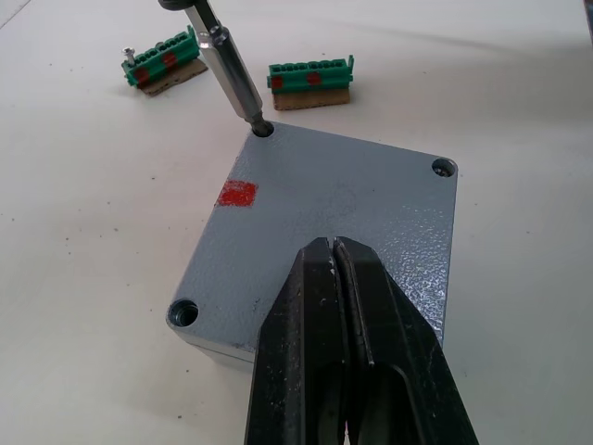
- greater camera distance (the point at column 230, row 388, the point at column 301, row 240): the point at column 230, row 388
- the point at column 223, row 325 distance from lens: 95 mm
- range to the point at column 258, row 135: 128 mm
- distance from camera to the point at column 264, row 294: 96 mm
